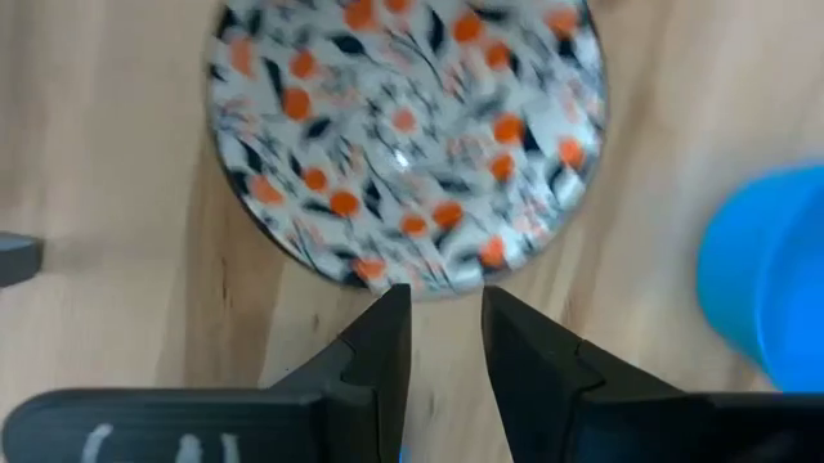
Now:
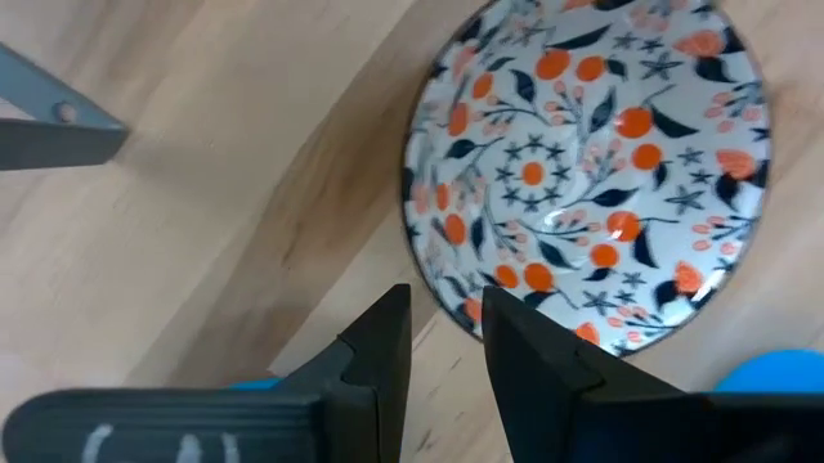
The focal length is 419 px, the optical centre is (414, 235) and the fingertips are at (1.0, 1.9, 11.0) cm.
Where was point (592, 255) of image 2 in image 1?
[491, 170]
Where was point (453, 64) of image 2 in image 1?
[232, 59]
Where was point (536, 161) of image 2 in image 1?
[401, 106]
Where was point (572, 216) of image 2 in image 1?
[458, 141]
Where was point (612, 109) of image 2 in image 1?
[441, 25]
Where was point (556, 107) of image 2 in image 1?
[391, 48]
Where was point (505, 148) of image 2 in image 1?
[364, 108]
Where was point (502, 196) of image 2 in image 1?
[385, 153]
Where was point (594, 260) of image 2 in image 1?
[494, 174]
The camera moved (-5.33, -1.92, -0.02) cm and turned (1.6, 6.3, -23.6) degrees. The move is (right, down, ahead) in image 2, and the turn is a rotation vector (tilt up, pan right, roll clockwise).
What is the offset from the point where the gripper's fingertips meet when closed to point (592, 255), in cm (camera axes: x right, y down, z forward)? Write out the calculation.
Match in image 1: (491, 170)
Lens distortion: small
With the camera's turn undone = (491, 170) rotated by (-1.6, -6.3, 23.6) degrees = (462, 209)
Disparity in x = 462 - 592 = -130 px
Pixels from centre = 462 - 414 = 48 px
Depth = (focal length × move right - pixels from centre × move ahead) / disparity = (419 × (-5.33) - 48 × (-0.02)) / (-130) = (-2233.27 - (-0.96)) / (-130) = -2232.31 / (-130) = 17.2 cm
Right of the camera = (x - centre x) × depth / focal length = (592 - 414) × 17.2 / 419 = 7.3 cm
Down from the camera = (y - centre y) × depth / focal length = (255 - 235) × 17.2 / 419 = 0.8 cm
From the fingertips = (right, down, depth) - fingertips = (7.3, 0.8, 17.2) - (1.0, 1.9, 11.0) = (6.3, -1.1, 6.2) cm
Between the fingers? no
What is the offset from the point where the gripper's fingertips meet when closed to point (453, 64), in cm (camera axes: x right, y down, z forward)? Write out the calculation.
Match in image 1: (232, 59)
Lens distortion: small
With the camera's turn undone = (232, 59) rotated by (-1.6, -6.3, 23.6) degrees = (267, -4)
Disparity in x = 267 - 453 = -186 px
Pixels from centre = 267 - 414 = -147 px
Depth = (focal length × move right - pixels from centre × move ahead) / disparity = (419 × (-5.33) - (-147) × (-0.02)) / (-186) = (-2233.27 - 2.94) / (-186) = -2236.21 / (-186) = 12.0 cm
Right of the camera = (x - centre x) × depth / focal length = (453 - 414) × 12.0 / 419 = 1.1 cm
Down from the camera = (y - centre y) × depth / focal length = (64 - 235) × 12.0 / 419 = -4.9 cm
From the fingertips = (right, down, depth) - fingertips = (1.1, -4.9, 12.0) - (1.0, 1.9, 11.0) = (0.1, -6.8, 1.0) cm
Between the fingers? no
